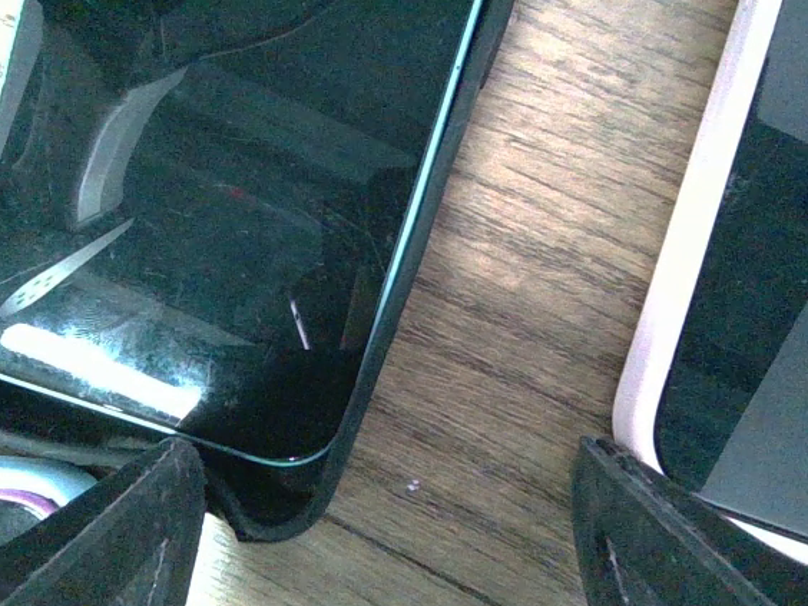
In the wrist view, how should the gripper be shifted to sit in line with the black phone case @ (271, 505)?
Left: 20 mm, then down: 6 mm
Range to the black phone case @ (271, 505)?
97 mm
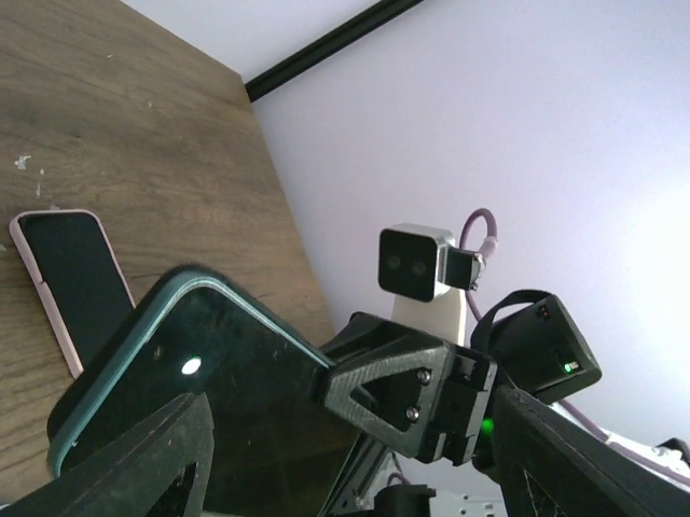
Range to the pink case @ (68, 349)?
332 mm
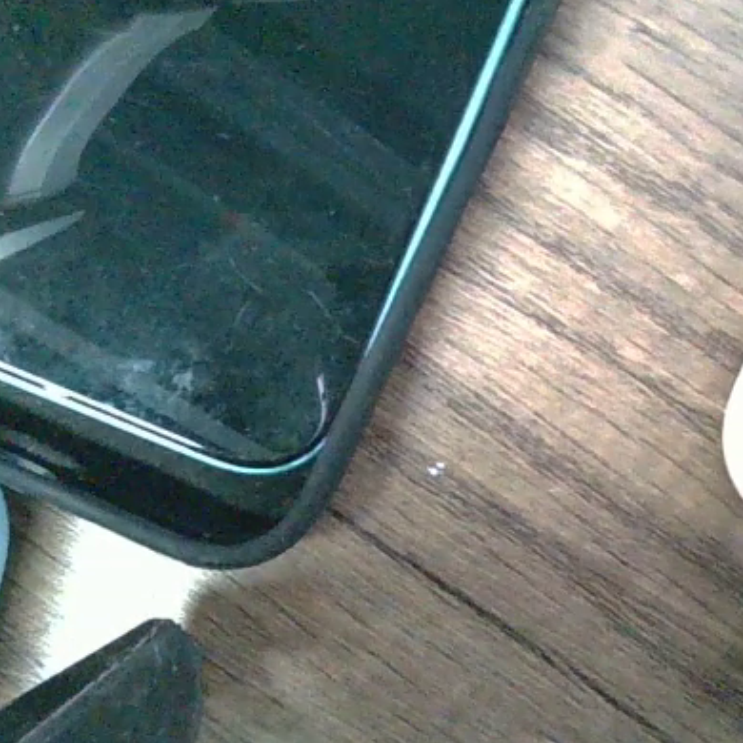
Range to the phone @ (174, 172)?
96 mm
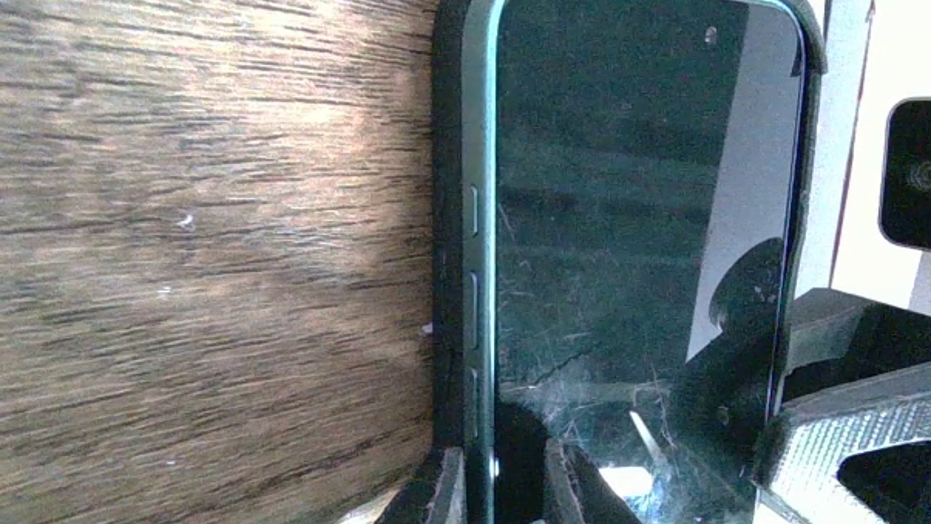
Range to the black phone case @ (448, 33)?
84 mm
